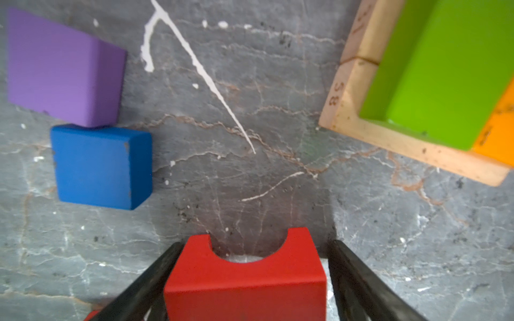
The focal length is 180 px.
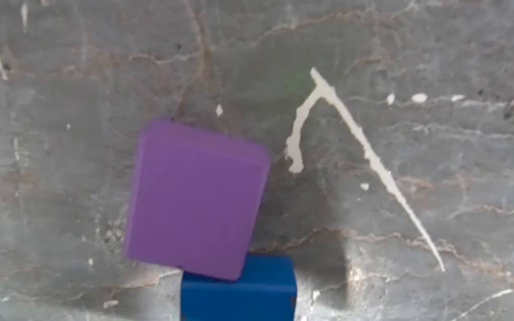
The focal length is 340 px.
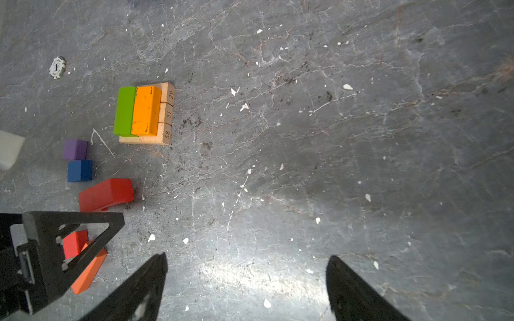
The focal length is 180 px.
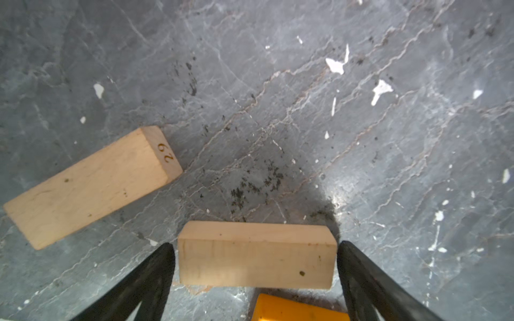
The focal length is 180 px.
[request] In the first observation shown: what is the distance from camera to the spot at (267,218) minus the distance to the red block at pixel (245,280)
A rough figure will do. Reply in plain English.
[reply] Depth difference is 3 cm.
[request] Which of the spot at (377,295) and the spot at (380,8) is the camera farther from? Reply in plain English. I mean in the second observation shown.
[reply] The farther one is the spot at (377,295).
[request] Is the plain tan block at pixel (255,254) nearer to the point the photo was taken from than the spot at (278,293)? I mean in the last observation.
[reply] Yes.
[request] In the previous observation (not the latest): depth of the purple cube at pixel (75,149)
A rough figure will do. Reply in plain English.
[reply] I'd say 28 cm.
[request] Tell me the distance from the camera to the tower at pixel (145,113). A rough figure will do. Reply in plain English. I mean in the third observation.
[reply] 22 cm, roughly.
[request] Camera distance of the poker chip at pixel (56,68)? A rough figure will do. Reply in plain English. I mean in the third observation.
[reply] The camera is 33 cm from the poker chip at pixel (56,68).
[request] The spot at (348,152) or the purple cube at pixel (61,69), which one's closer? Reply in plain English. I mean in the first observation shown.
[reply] the purple cube at pixel (61,69)
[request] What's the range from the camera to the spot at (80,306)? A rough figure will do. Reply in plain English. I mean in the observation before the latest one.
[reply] Roughly 26 cm from the viewpoint.
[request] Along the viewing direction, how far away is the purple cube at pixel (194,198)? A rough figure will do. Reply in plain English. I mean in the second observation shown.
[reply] I'd say 8 cm.
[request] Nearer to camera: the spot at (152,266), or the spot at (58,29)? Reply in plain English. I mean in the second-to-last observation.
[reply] The spot at (152,266) sits closer.
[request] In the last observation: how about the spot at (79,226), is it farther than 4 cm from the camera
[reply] Yes.
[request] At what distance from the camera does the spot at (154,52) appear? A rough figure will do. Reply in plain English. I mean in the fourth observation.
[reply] Somewhere near 8 cm.
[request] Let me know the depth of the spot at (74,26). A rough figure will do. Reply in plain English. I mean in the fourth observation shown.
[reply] Estimated at 8 cm.
